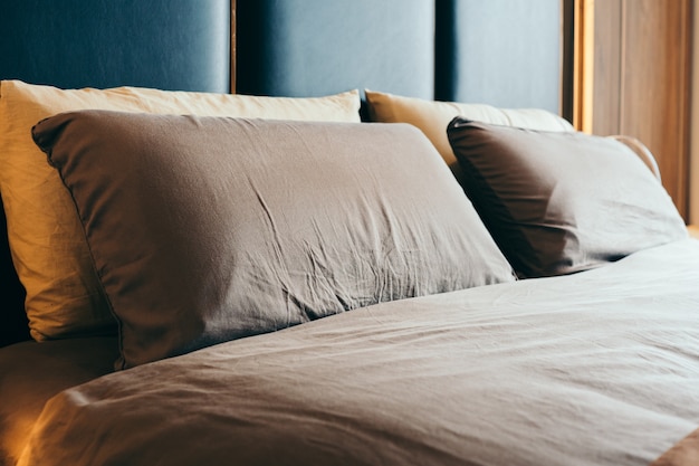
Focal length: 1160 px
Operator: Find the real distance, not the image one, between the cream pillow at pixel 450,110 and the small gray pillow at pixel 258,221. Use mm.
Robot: 1019
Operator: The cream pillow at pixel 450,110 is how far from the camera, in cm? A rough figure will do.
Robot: 265
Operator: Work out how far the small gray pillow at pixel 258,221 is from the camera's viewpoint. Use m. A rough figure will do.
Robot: 1.74
